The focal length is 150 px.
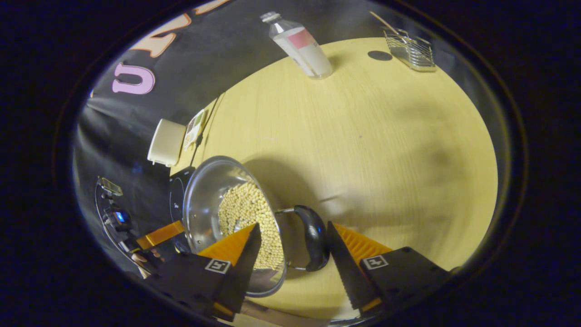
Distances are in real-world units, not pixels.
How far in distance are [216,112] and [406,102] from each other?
1.692ft

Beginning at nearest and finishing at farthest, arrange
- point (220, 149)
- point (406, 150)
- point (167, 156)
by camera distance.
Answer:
point (406, 150)
point (220, 149)
point (167, 156)

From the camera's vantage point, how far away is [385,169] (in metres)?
0.152

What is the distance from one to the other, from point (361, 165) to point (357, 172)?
11mm

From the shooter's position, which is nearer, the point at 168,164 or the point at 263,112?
the point at 263,112

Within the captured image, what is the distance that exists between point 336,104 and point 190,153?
1.729 ft

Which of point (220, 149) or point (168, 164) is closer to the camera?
point (220, 149)

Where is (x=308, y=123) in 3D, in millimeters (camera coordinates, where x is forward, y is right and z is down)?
(223, 28, -79)

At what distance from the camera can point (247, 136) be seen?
296 millimetres

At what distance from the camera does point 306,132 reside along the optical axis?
22.1 cm

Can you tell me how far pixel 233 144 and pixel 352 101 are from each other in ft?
0.869

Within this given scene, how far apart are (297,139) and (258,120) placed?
11.6 cm

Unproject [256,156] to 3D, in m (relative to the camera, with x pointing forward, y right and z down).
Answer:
(0.267, -0.065, -0.022)

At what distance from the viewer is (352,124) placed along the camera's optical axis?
185mm

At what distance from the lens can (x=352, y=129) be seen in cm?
18.4

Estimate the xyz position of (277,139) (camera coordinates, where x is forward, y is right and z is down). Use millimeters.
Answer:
(250, -25, -55)

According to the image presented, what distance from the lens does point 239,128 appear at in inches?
12.55

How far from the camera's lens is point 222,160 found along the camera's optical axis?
205 millimetres

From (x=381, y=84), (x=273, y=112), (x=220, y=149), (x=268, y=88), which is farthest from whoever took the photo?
(x=220, y=149)

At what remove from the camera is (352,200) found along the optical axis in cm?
16.6

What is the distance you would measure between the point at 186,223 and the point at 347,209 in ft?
1.056

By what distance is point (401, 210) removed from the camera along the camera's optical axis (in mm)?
130

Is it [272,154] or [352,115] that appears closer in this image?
[352,115]
